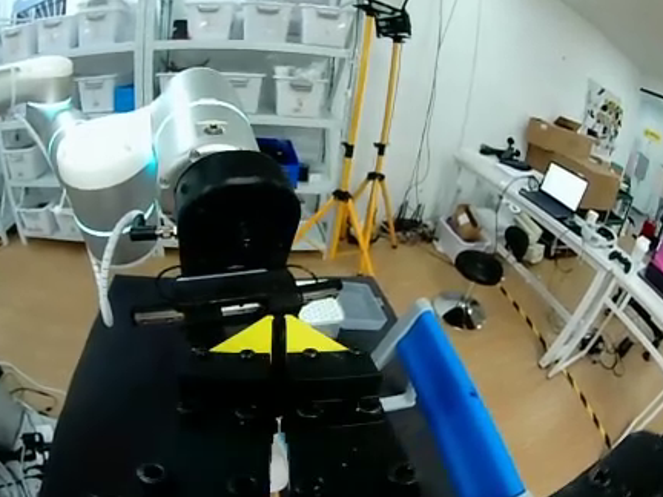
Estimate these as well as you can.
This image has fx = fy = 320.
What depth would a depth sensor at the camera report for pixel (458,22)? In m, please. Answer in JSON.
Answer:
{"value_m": 2.03}
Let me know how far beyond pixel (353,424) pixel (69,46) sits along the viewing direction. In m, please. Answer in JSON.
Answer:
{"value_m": 1.07}
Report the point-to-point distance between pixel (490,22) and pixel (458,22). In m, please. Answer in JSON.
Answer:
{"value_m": 0.38}
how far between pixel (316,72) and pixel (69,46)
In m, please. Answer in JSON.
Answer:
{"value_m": 1.52}
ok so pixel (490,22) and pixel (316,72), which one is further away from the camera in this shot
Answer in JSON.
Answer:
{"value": "pixel (490,22)"}
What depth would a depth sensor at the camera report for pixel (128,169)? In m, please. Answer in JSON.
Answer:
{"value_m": 0.25}
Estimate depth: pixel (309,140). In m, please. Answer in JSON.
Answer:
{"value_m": 2.32}
